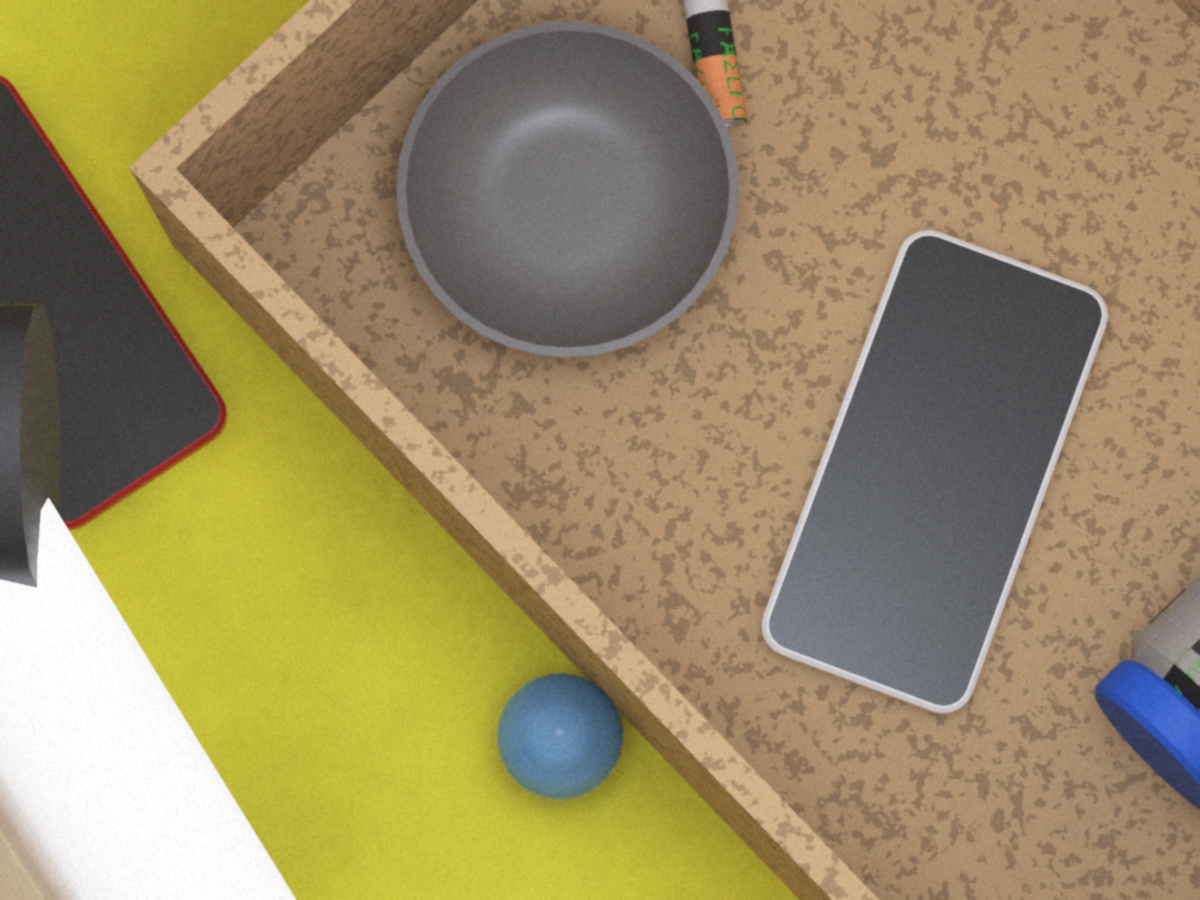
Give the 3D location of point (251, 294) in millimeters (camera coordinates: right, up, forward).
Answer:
(-102, 45, 1164)

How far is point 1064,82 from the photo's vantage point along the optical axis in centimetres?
129.3

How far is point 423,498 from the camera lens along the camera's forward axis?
1241mm

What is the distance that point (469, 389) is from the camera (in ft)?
4.195

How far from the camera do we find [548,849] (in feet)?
4.136

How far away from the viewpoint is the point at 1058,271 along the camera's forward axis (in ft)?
4.212

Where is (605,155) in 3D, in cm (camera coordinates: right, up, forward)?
(0.2, 9.5, 128.5)

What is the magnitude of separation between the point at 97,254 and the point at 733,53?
21.5 centimetres

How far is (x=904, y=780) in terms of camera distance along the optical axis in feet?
4.135

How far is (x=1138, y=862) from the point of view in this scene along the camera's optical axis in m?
1.257

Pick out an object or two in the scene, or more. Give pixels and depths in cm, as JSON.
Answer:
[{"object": "ball", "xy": [560, 736], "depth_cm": 122.6}, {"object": "bowl", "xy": [567, 189], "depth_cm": 128.4}]

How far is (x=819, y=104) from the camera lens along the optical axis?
129.2 cm

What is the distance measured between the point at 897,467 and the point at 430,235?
166 millimetres

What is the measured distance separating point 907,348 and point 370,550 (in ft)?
0.602

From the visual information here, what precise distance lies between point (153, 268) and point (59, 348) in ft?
0.134
